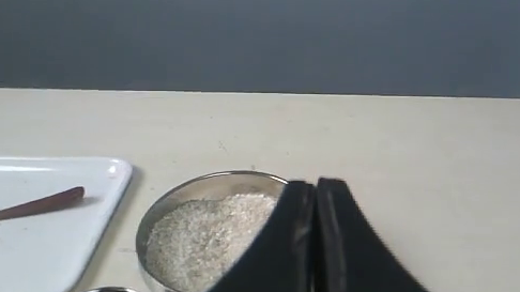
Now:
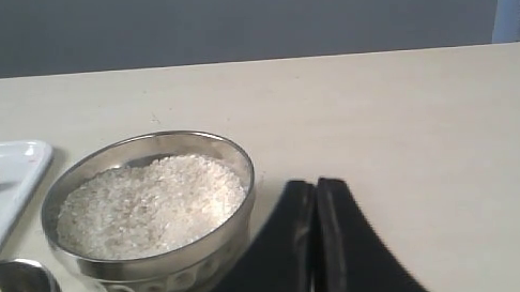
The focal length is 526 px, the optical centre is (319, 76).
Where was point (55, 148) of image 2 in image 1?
[134, 167]
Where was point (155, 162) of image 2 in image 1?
[228, 197]
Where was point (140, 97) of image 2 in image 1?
[208, 123]
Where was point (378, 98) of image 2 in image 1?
[429, 148]
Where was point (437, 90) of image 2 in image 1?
[487, 144]
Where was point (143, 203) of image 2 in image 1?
[217, 237]
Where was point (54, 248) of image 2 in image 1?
[144, 274]
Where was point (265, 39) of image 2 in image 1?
[319, 65]
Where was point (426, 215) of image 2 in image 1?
[472, 275]
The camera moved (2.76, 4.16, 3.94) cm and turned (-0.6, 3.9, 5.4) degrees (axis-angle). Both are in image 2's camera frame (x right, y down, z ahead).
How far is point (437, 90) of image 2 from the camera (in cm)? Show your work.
Match in image 1: (487, 144)
Lens distortion: small
Without the rotation = (487, 144) rotated by (0.6, -3.9, -5.4) degrees = (453, 123)
Parallax in y = 123 - 90 = 33 px
Pixels from centre = 123 - 76 = 47 px
Depth = (focal length * move down - pixels from centre * move ahead) / parallax = (526 * 4.16 - 47 * 3.94) / 33 = (2188.16 - 185.18) / 33 = 2002.98 / 33 = 60.7 cm
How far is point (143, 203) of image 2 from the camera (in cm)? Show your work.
Match in image 1: (217, 237)
Lens distortion: small
Without the rotation = (217, 237) rotated by (0.6, -3.9, -5.4) degrees = (195, 244)
Parallax in x = 195 - 143 = 52 px
Pixels from centre = 195 - 319 = -124 px
Depth = (focal length * move right - pixels from centre * move ahead) / parallax = (526 * 2.76 - (-124) * 3.94) / 52 = (1451.76 - (-488.56)) / 52 = 1940.32 / 52 = 37.3 cm
